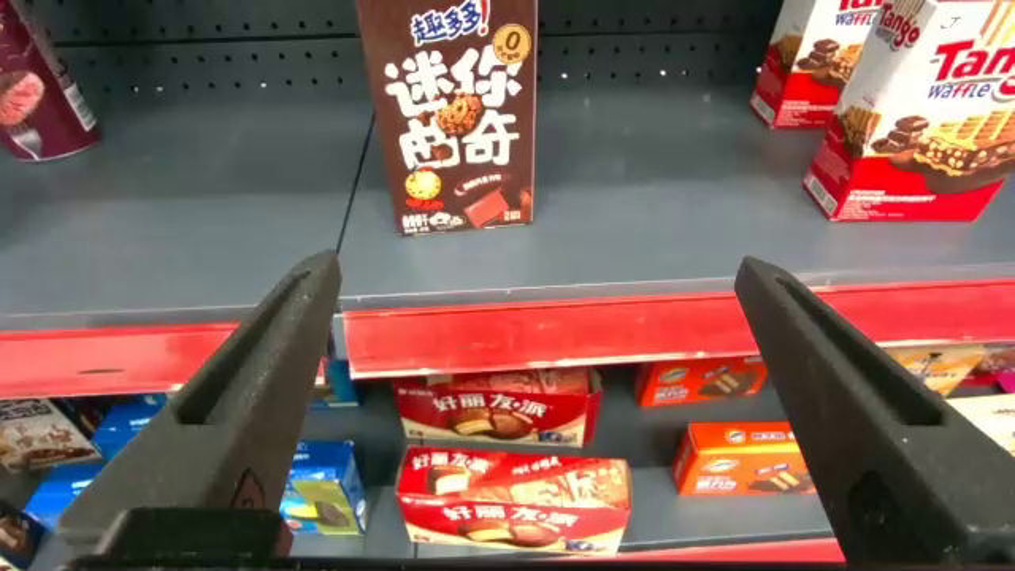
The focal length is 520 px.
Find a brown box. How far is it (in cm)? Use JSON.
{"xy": [449, 48], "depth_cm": 25.9}
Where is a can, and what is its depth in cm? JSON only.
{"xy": [48, 118], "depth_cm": 40.2}
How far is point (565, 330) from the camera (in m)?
0.295
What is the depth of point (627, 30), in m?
0.468
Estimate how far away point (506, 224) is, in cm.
33.6
